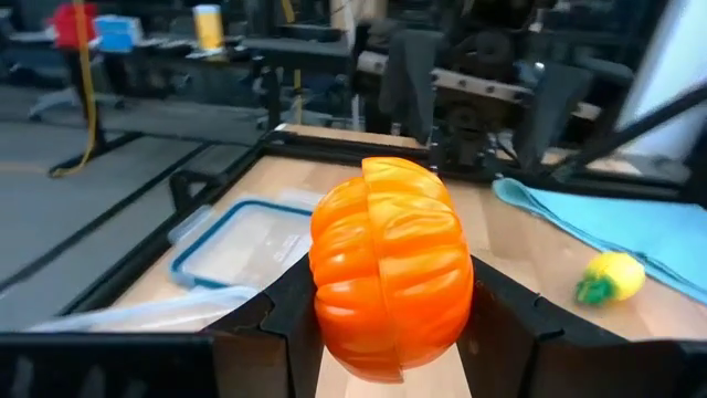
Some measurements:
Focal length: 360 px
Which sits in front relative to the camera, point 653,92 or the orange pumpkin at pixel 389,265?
orange pumpkin at pixel 389,265
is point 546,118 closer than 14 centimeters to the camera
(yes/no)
No.
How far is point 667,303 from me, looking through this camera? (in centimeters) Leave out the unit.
38.4
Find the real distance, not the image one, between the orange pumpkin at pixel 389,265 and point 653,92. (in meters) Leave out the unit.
3.549
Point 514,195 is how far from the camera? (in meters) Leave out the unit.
0.554
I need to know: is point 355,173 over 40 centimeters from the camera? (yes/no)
Yes.
